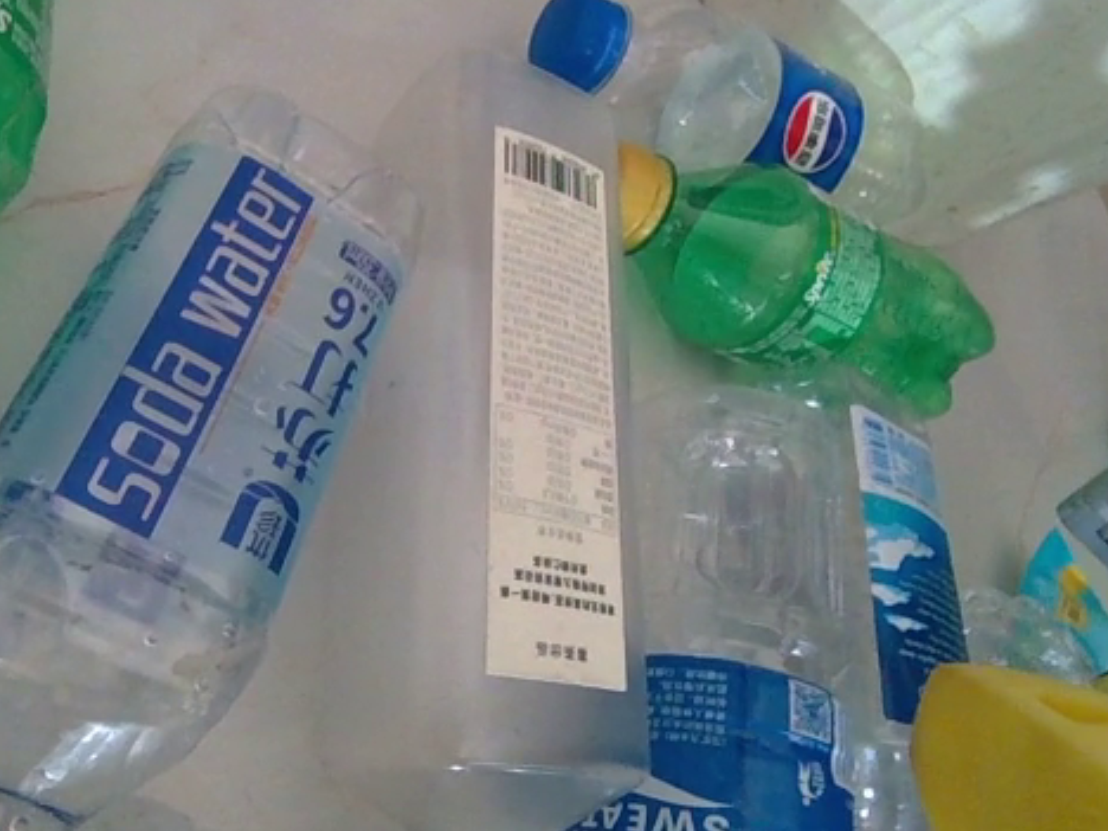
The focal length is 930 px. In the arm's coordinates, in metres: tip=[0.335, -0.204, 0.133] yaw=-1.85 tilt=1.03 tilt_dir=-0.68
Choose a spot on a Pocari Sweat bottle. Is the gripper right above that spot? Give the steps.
Pocari Sweat bottle: pixel (784, 751)
Where the gripper would land: (195, 761)
Offset right in the image ≈ 0.119 m
Offset up in the image ≈ 0.004 m
Image right, in the arm's axes = (cos(yaw), sin(yaw)) = (cos(-1.85), sin(-1.85)) = (-0.276, -0.961)
Image up, in the arm's axes = (-sin(yaw), cos(yaw)) = (0.961, -0.276)
Move = offset right · image right + offset up · image up = 0.119 · (-0.276, -0.961) + 0.004 · (0.961, -0.276) = (-0.029, -0.115) m
New position = tip + move = (0.335, -0.204) + (-0.029, -0.115) = (0.306, -0.319) m
Distance to move = √((-0.029)² + (-0.115)²) = 0.119 m
Lined up (within 0.02 m)? 0.119 ≥ 0.02, so no
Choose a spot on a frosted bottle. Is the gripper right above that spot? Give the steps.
Frosted bottle: pixel (505, 514)
Where the gripper would land: (195, 761)
Offset right in the image ≈ 0.053 m
Offset up in the image ≈ 0.045 m
Image right, in the arm's axes = (cos(yaw), sin(yaw)) = (cos(-1.85), sin(-1.85)) = (-0.276, -0.961)
Image up, in the arm's axes = (-sin(yaw), cos(yaw)) = (0.961, -0.276)
Move = offset right · image right + offset up · image up = 0.053 · (-0.276, -0.961) + 0.045 · (0.961, -0.276) = (0.029, -0.063) m
New position = tip + move = (0.335, -0.204) + (0.029, -0.063) = (0.364, -0.267) m
Distance to move = √(0.029² + (-0.063)²) = 0.069 m
Lined up (within 0.02 m)? 0.069 ≥ 0.02, so no
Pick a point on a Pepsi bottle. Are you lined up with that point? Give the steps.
Pepsi bottle: pixel (737, 88)
Where the gripper would land: (195, 761)
Offset right in the image ≈ 0.149 m
Offset up in the image ≈ 0.200 m
Image right, in the arm's axes = (cos(yaw), sin(yaw)) = (cos(-1.85), sin(-1.85)) = (-0.276, -0.961)
Image up, in the arm's axes = (-sin(yaw), cos(yaw)) = (0.961, -0.276)
Move = offset right · image right + offset up · image up = 0.149 · (-0.276, -0.961) + 0.200 · (0.961, -0.276) = (0.151, -0.198) m
New position = tip + move = (0.335, -0.204) + (0.151, -0.198) = (0.486, -0.402) m
Distance to move = √(0.151² + (-0.198)²) = 0.249 m
Lined up (within 0.02 m)? 0.249 ≥ 0.02, so no
